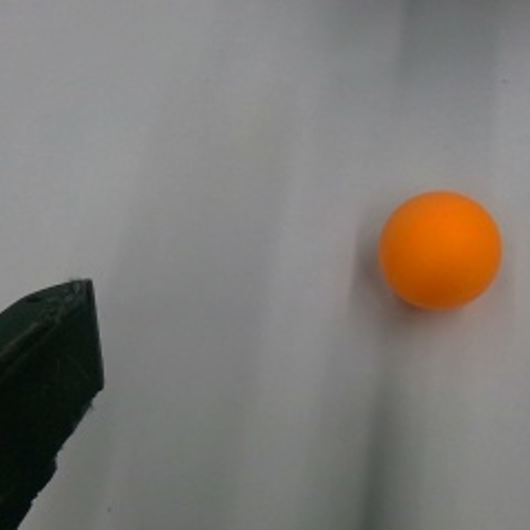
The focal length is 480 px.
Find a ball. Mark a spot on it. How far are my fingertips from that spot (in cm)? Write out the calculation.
Where the fingertips would meet: pixel (332, 296), depth ≈ 11.4 cm
Ball: pixel (438, 250), depth ≈ 15.0 cm
Forward = object depth - fingertip depth = 15.0 - 11.4 = 3.6 cm
Right of the fingertips ≈ 3.6 cm
Down from the fingertips ≈ -1.2 cm
Straight-line distance = √(forward² + right² + down²) = √(3.6² + 3.6² + (-1.2)²) = 5.2 cm
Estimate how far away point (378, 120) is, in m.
0.209
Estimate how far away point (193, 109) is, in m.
0.228
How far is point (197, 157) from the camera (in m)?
0.217
